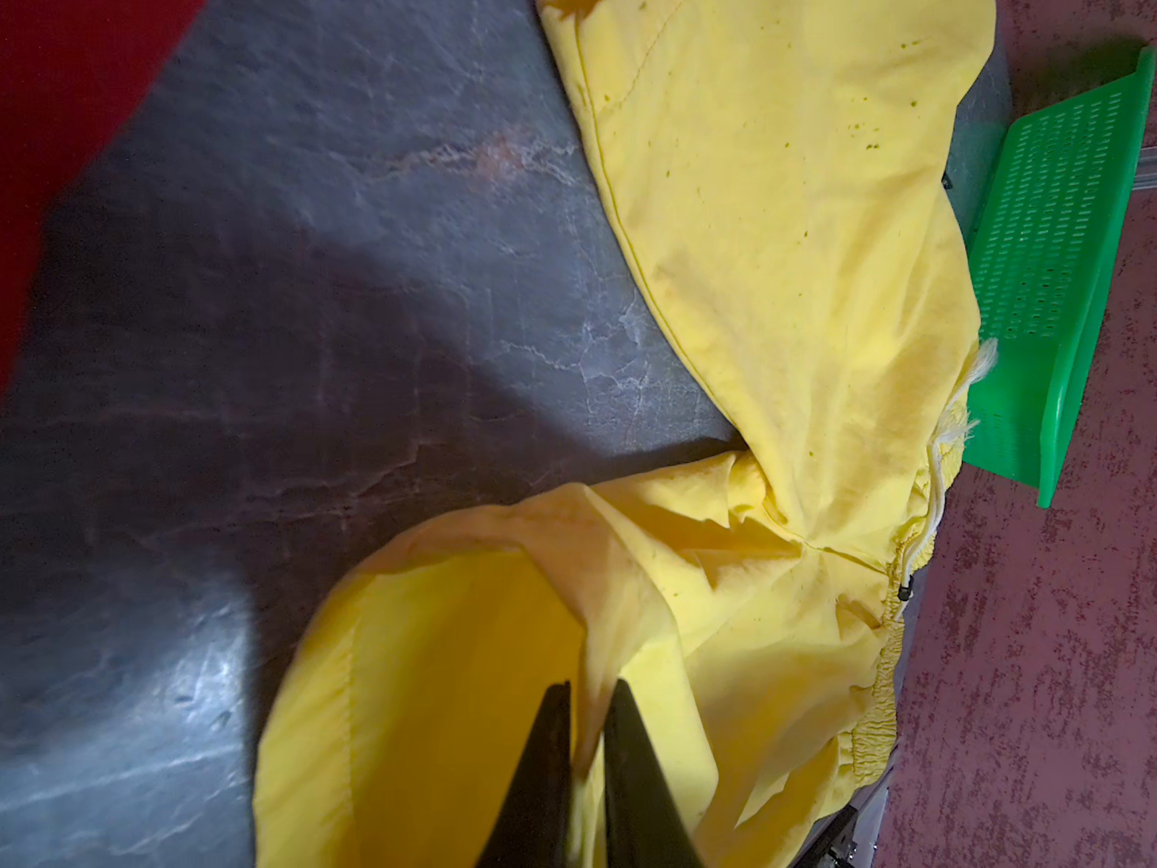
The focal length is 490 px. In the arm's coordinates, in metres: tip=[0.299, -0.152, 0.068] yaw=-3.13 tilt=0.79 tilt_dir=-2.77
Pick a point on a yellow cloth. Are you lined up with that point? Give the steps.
Yellow cloth: pixel (706, 580)
Going straight down, the gripper lands at: (437, 591)
Error right in the picture ≈ 0.101 m
Error up in the picture ≈ -0.025 m (measured parallel to the ground, though from here the point appears above the landing spot)
Picture right, in the arm's axes = (cos(yaw), sin(yaw)) = (cos(-3.13), sin(-3.13)) = (-1.000, -0.012)
Picture up, in the arm's axes = (-sin(yaw), cos(yaw)) = (0.012, -1.000)
Move = error right × picture right + error up × picture up = 0.101 × (-1.000, -0.012) + (-0.025) × (0.012, -1.000) = (-0.101, 0.024) m
Target = tip + move = (0.299, -0.152) + (-0.101, 0.024) = (0.198, -0.128) m
Distance to move = √((-0.101)² + 0.024²) = 0.104 m
Lined up (within 0.02 m)? 0.104 ≥ 0.02, so no
